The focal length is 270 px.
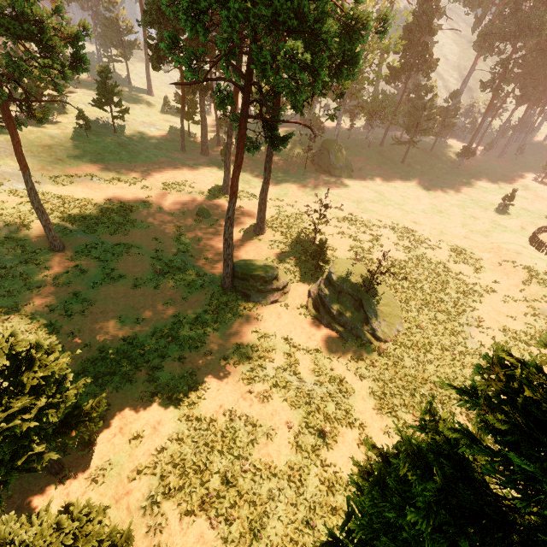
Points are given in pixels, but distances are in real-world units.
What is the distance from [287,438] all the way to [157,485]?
608cm

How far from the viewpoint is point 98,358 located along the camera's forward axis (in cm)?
1639

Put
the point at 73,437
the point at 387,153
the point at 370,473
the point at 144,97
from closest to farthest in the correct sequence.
the point at 370,473 → the point at 73,437 → the point at 387,153 → the point at 144,97

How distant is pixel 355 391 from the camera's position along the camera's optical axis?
1736 centimetres

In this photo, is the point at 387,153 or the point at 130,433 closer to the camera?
the point at 130,433

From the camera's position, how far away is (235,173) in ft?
59.2

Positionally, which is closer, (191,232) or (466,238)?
(191,232)

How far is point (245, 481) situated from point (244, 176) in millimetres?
40301

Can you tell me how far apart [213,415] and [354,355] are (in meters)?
10.5

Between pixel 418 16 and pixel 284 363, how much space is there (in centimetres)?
5799

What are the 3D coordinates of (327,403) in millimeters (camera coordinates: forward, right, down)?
(15977, 3170, 7614)

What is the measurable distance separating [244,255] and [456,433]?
24.4 m

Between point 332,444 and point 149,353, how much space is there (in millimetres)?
11852

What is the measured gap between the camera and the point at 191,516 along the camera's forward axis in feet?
34.5

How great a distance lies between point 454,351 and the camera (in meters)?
20.6

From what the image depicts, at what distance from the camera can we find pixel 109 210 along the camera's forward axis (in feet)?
91.6

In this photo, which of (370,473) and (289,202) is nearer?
(370,473)

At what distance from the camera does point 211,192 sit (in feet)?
116

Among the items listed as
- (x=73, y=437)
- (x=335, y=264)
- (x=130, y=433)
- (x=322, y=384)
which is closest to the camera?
(x=73, y=437)

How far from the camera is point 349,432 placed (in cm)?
1500

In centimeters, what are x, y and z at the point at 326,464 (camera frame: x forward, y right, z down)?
(1335, 257, 933)

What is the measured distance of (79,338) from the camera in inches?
674

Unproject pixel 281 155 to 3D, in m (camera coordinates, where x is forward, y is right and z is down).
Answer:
(52.81, 1.57, -22.86)
